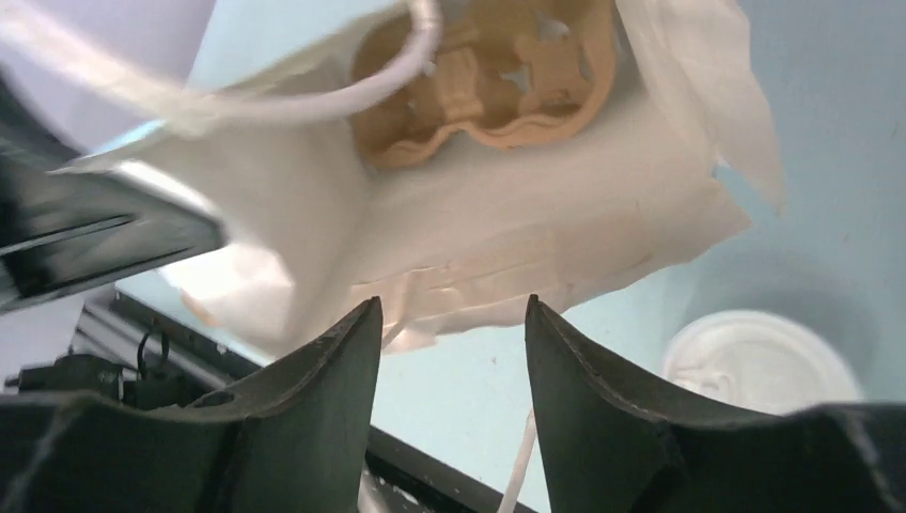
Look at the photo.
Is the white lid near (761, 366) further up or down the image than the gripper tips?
In the image, the white lid near (761, 366) appears further down.
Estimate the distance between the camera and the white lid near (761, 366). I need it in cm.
Around 24.4 centimetres.
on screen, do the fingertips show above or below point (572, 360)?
The fingertips appear above point (572, 360) in the image.
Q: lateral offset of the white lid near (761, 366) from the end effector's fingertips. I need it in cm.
Roughly 16.5 centimetres to the right.
